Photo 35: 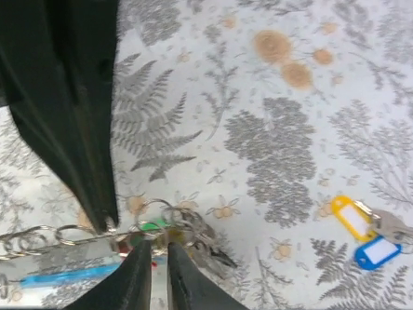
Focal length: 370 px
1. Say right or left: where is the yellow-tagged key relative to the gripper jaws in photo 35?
right
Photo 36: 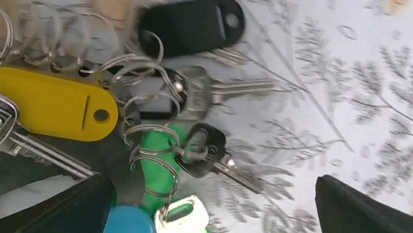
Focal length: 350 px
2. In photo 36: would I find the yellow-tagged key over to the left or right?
left
